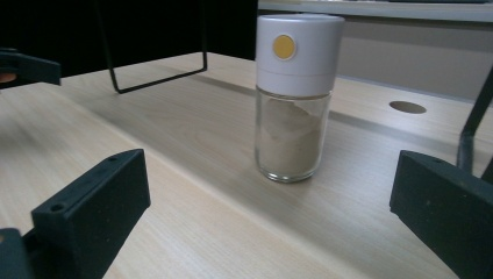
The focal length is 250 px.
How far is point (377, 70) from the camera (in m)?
1.458
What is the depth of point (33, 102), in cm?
41.0
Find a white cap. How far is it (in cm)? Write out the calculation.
Pixel: (298, 37)
Edges: (256, 53), (337, 56)
Apparent span = √((337 - 256)² + (56 - 53)²) = 81 px
Real span ≈ 6.3 cm
Depth = focal length · real span / apparent span = 250 · 6.3 / 81 = 19.4 cm
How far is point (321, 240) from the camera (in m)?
0.190
